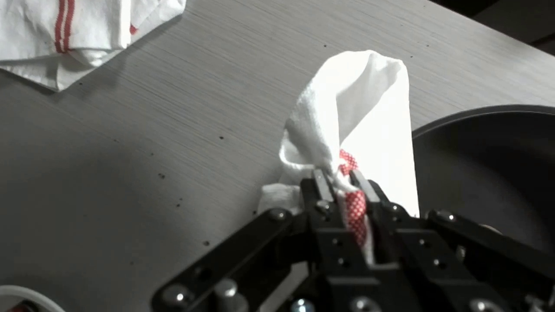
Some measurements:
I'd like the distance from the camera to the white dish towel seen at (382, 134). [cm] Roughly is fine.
17 centimetres
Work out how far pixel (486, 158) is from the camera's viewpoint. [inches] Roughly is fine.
13 inches
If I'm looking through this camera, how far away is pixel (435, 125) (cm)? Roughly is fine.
28 centimetres
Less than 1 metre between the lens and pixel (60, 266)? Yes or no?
Yes
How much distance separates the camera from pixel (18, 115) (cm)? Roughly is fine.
43 centimetres
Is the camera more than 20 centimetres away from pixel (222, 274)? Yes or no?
No
